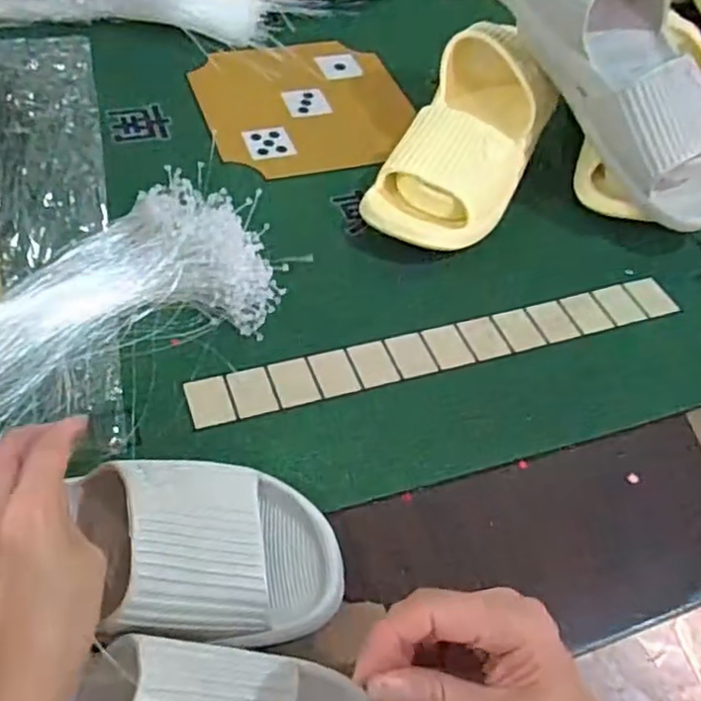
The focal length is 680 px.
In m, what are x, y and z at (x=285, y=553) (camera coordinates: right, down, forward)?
(-0.038, 0.117, 0.389)

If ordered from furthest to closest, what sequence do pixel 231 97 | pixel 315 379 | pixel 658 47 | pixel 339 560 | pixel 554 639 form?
pixel 231 97
pixel 658 47
pixel 315 379
pixel 339 560
pixel 554 639

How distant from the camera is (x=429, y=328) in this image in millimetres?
538

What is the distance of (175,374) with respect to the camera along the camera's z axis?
0.473 metres

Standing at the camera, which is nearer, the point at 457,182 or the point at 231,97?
the point at 457,182

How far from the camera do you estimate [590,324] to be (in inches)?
21.90

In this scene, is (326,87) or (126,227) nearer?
(126,227)

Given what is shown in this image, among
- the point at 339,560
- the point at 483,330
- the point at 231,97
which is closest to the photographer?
the point at 339,560

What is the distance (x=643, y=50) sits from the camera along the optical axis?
2.009ft

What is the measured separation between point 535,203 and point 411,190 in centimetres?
13.3

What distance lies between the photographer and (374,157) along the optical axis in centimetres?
66.3

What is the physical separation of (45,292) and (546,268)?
40.7cm

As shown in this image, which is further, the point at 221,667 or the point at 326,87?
the point at 326,87

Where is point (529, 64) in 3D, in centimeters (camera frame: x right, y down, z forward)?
(16.1, -26.0, 64.5)

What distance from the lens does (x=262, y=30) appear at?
75.6 cm

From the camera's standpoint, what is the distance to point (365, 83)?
73.6 centimetres

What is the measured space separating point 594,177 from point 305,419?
36.8 cm

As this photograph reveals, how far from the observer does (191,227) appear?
1.739 ft

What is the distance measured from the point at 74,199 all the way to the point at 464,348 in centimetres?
34.9

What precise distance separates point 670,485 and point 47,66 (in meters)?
0.678

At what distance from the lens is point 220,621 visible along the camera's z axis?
0.336 m

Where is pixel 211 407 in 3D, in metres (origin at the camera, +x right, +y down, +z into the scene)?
(-0.097, 0.039, 0.463)

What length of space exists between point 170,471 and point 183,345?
0.139m
